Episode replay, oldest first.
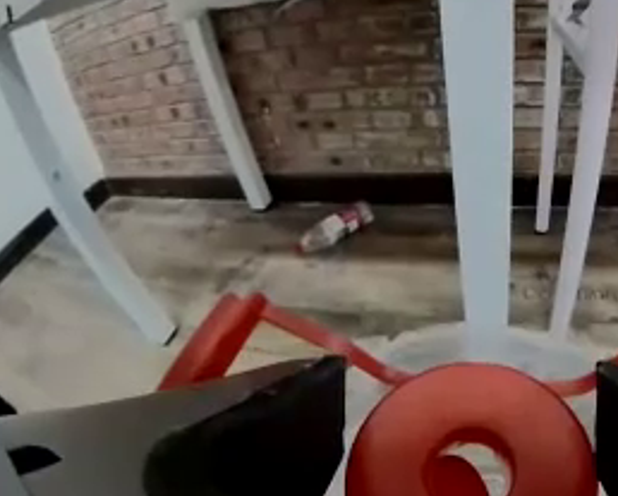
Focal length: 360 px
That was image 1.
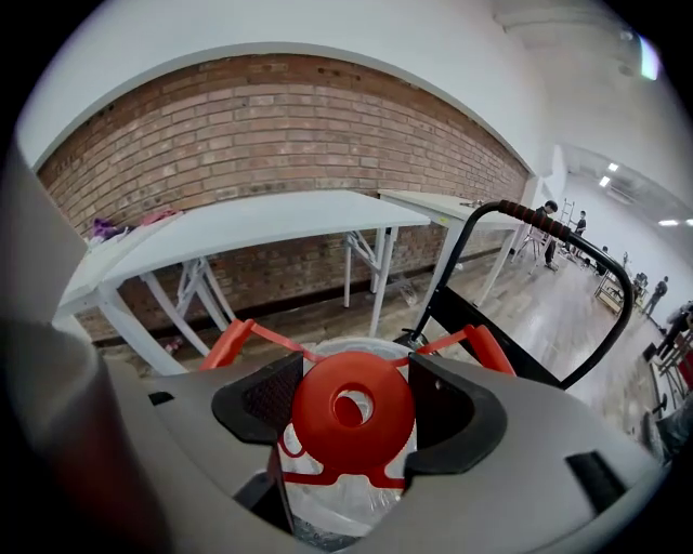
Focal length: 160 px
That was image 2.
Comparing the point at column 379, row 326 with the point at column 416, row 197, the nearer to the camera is the point at column 416, row 197.
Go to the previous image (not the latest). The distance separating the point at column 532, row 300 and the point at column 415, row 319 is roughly 25 cm.
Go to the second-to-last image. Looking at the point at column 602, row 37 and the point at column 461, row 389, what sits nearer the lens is the point at column 461, row 389.
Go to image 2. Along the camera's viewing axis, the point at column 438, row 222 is 59 cm out.
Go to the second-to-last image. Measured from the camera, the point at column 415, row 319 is 72 cm away.
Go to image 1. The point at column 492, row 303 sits 35 cm from the camera.
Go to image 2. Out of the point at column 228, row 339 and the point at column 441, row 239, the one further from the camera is the point at column 441, row 239.
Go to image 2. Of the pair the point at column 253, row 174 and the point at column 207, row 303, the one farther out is the point at column 207, row 303.
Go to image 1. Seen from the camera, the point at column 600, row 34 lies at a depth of 21 cm.
